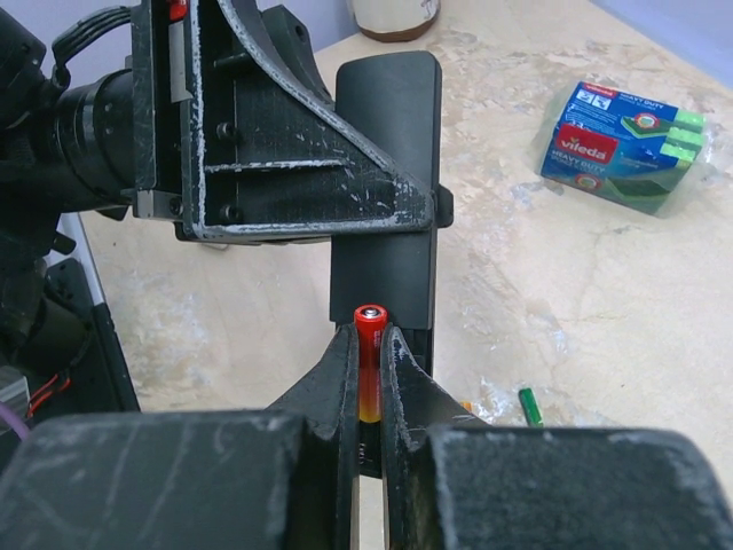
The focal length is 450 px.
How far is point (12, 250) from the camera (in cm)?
22.3
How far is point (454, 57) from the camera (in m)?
0.572
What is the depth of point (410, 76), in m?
0.151
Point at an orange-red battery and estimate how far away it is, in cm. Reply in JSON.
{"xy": [370, 317], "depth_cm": 13.8}
